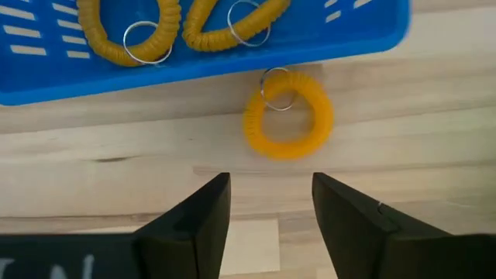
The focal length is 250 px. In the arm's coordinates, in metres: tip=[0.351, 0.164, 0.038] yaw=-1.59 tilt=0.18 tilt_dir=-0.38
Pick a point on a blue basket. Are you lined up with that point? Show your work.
Blue basket: pixel (364, 28)
Spot straight below the gripper: (261, 159)
Offset right in the image ~ 0.036 m
Offset up in the image ~ 0.065 m
Image right, in the arm's axes = (cos(yaw), sin(yaw)) = (cos(-1.59), sin(-1.59)) = (-0.019, -1.000)
Image up, in the arm's axes = (-sin(yaw), cos(yaw)) = (1.000, -0.019)
Move = offset right * image right + offset up * image up = 0.036 * (-0.019, -1.000) + 0.065 * (1.000, -0.019) = (0.064, -0.037) m
New position = tip + move = (0.351, 0.164) + (0.064, -0.037) = (0.415, 0.127) m
Distance to move = sqrt(0.064**2 + (-0.037)**2) = 0.074 m
Lined up (within 0.02 m)? 0.074 >= 0.02, so no
